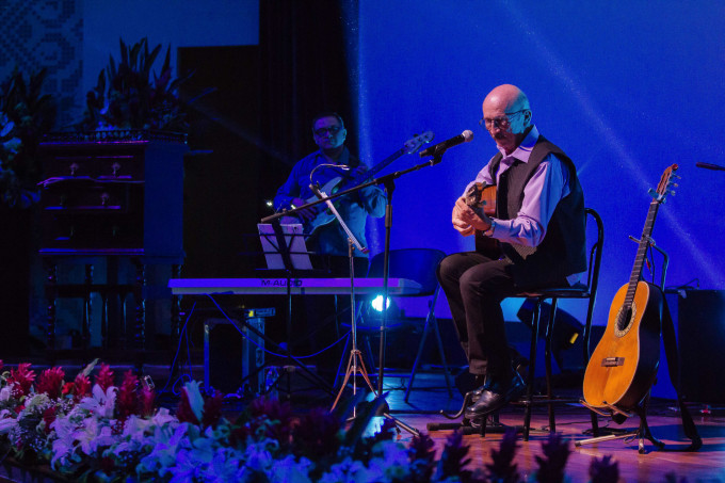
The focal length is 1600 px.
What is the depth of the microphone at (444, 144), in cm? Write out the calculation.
Edges: (420, 157), (473, 132)
Actual span parallel to the image plane: about 23.1 cm
Span in the image = sqrt((473 - 420)^2 + (157 - 132)^2) = 59 px
Distance = focal length * actual span / span in the image = 1600 * 23.1 / 59 = 626.4 cm
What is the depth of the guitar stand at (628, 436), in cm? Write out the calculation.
Edges: (575, 444), (656, 438)
Actual span parallel to the image plane: about 31.3 cm
Span in the image = sqrt((656 - 575)^2 + (444 - 438)^2) = 81 px
Distance = focal length * actual span / span in the image = 1600 * 31.3 / 81 = 618.3 cm
